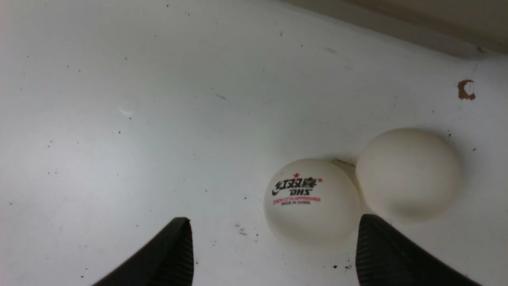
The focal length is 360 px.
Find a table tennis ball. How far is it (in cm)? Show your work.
Location: (408, 170)
Edges: (363, 192), (454, 157)
Size in pixels = sqrt((454 - 363)**2 + (192 - 157)**2) = 97 px
Physical size ~ 4.1 cm
Depth = focal length * physical size / size in pixels = 360 * 4.1 / 97 = 15.2 cm
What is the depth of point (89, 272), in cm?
17.6
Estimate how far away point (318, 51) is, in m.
0.18
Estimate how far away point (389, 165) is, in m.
0.15
